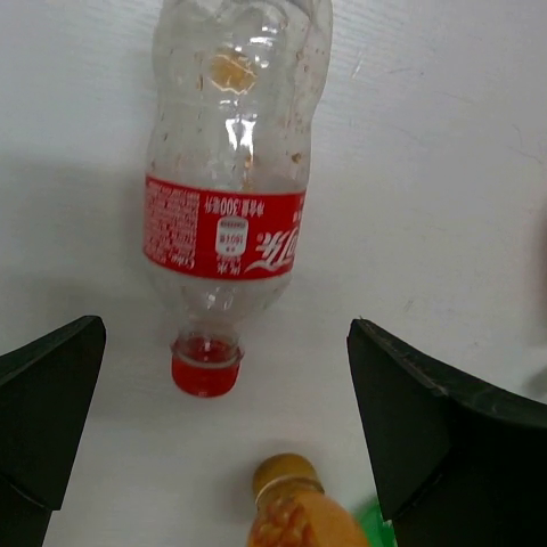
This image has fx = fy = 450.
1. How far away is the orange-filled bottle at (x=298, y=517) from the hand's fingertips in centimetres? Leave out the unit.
12.0
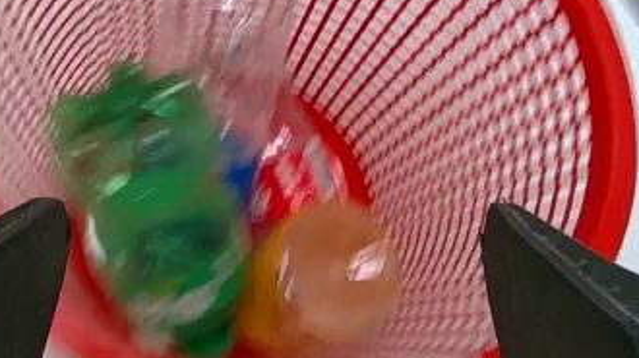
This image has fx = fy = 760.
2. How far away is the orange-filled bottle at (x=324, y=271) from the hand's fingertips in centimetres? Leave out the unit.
20.5
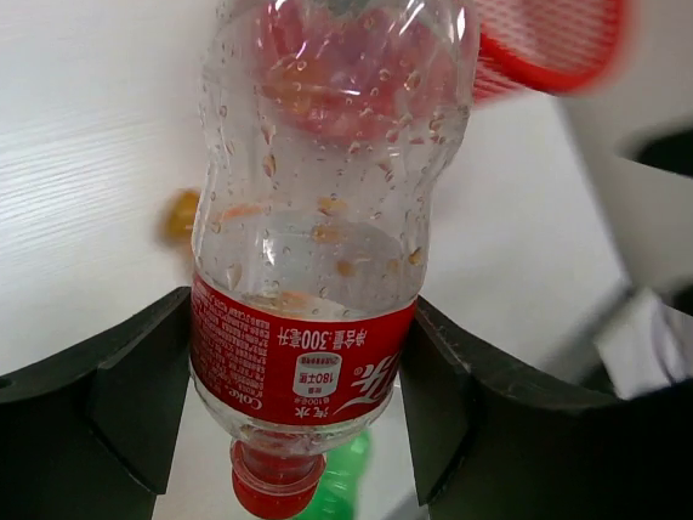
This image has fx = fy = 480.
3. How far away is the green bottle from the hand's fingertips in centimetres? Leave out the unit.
24.4
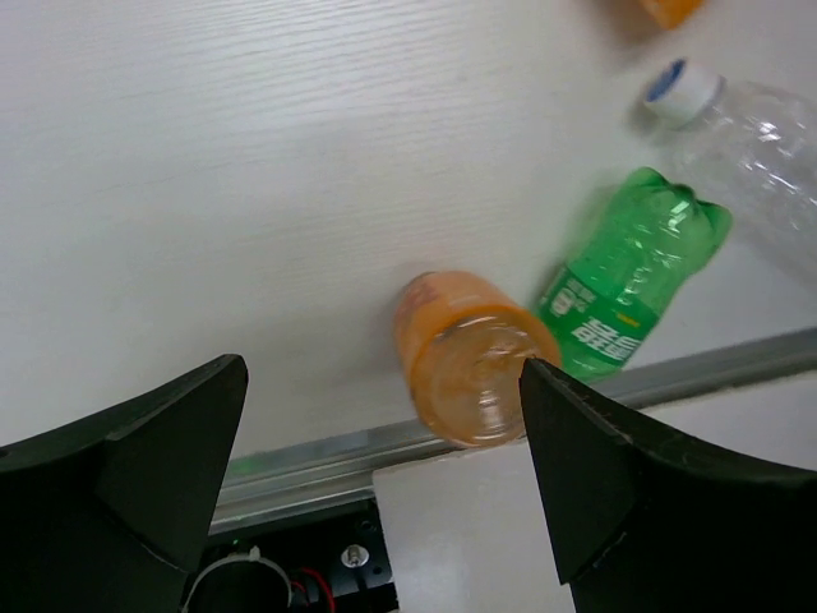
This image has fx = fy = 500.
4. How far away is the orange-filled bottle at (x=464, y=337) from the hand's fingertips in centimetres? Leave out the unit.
5.3
